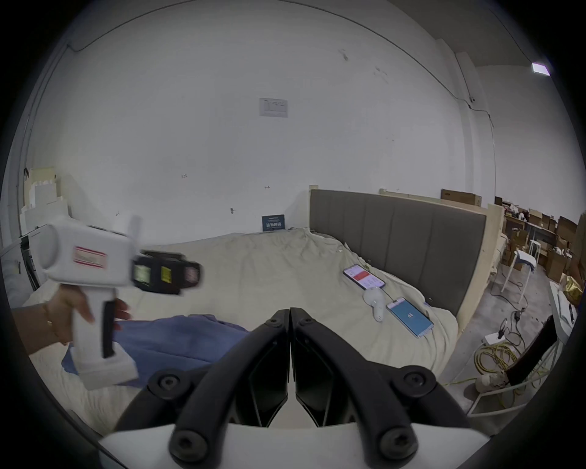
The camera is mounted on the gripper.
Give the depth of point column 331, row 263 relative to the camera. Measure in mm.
723 mm

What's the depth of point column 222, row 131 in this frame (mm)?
1032 mm

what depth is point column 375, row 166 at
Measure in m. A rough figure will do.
1.52 m

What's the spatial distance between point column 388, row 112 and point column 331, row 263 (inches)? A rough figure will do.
72 in

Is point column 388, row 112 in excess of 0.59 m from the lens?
Yes

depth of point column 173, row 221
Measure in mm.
1077 mm

